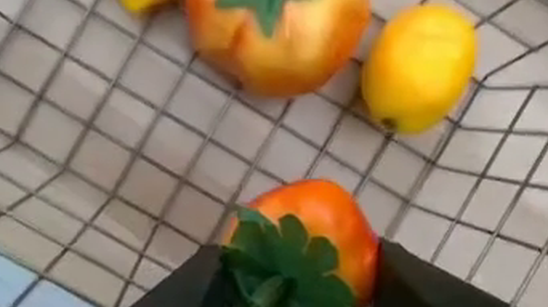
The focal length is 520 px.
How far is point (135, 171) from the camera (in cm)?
27.2
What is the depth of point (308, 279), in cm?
9.5
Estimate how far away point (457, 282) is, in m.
0.087
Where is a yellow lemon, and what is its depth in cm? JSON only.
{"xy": [420, 64], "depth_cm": 23.3}
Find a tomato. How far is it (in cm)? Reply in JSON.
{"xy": [278, 7], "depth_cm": 21.1}
